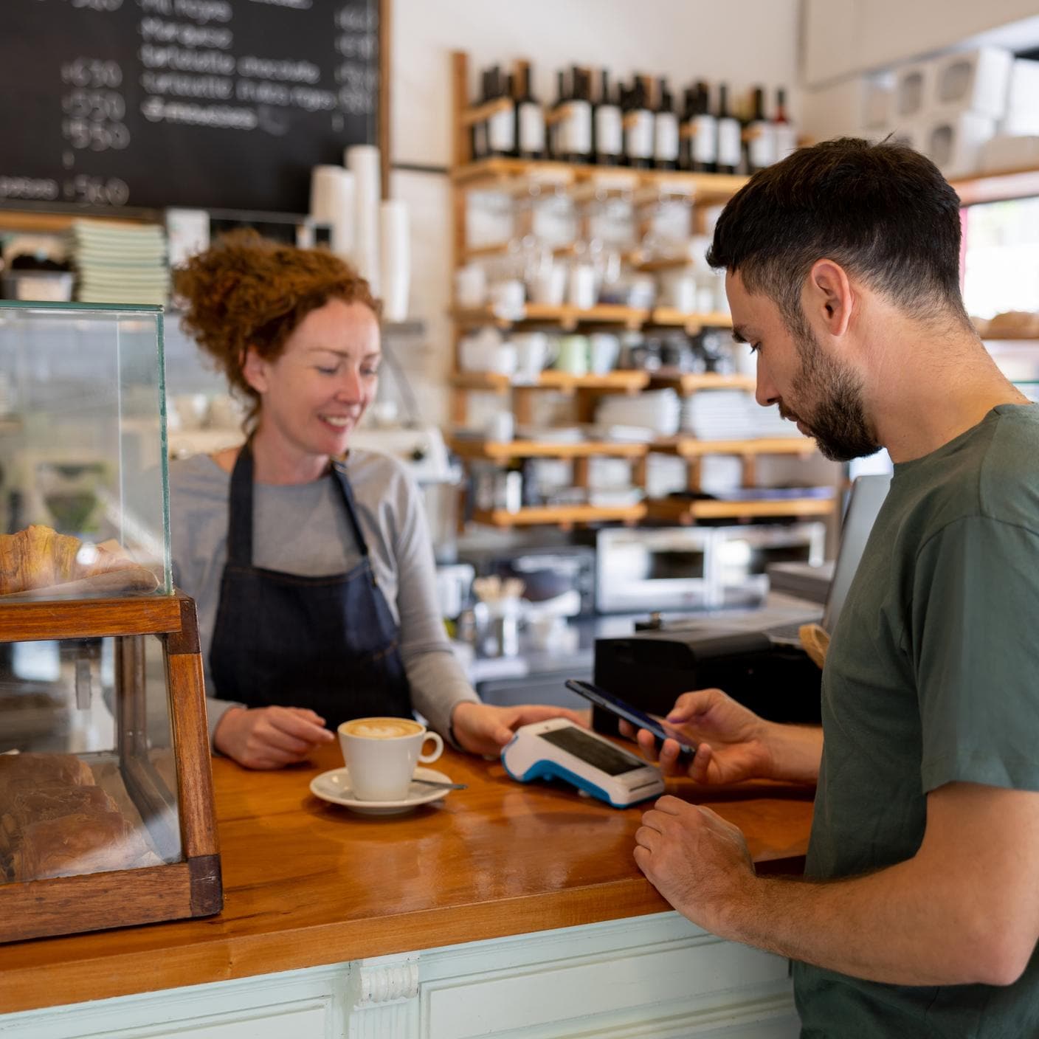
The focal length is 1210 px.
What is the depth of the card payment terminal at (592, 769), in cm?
168.2
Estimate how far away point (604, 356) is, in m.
4.555
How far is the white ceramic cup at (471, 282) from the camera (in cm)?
443.8
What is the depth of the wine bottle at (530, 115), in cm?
437.5
